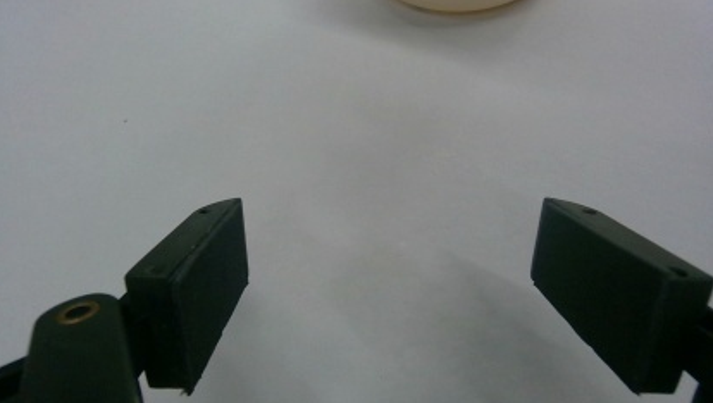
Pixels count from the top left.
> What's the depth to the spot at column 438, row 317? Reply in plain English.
Along the camera's viewing axis, the spot at column 438, row 317 is 12.2 centimetres out.
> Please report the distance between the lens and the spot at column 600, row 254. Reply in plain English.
In this image, the depth of the spot at column 600, row 254 is roughly 7.5 centimetres.
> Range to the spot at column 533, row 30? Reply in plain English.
The camera is separated from the spot at column 533, row 30 by 18.0 centimetres.
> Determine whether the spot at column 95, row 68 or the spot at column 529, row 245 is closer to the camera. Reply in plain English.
Between the spot at column 95, row 68 and the spot at column 529, row 245, the lens is nearest to the spot at column 529, row 245.
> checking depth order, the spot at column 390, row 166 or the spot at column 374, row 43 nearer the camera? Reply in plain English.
Of the spot at column 390, row 166 and the spot at column 374, row 43, the shallower in depth is the spot at column 390, row 166.
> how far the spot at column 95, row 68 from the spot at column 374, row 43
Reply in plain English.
Measured in 3D, the distance from the spot at column 95, row 68 to the spot at column 374, row 43 is 15.4 centimetres.
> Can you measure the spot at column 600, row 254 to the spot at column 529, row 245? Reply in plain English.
distance from the spot at column 600, row 254 to the spot at column 529, row 245 is roughly 5.7 centimetres
